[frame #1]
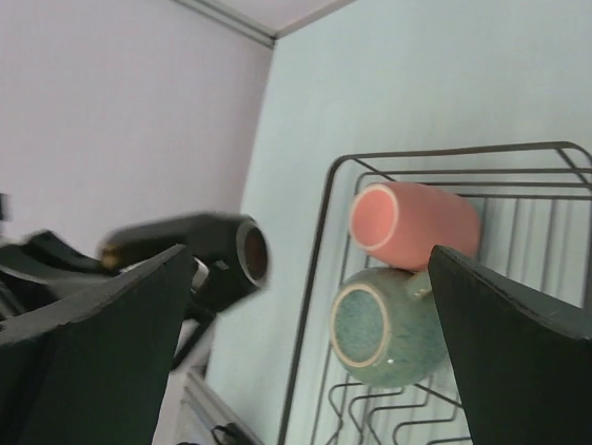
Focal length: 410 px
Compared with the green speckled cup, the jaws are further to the left in the image.
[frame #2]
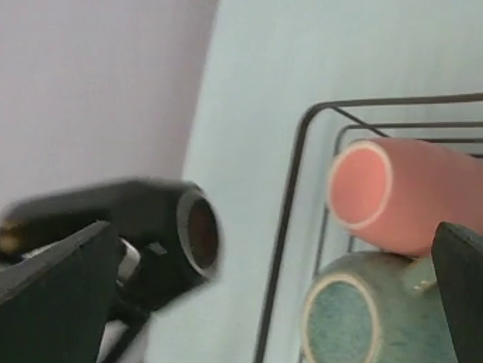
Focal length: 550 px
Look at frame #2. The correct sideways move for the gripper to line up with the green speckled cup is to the right.
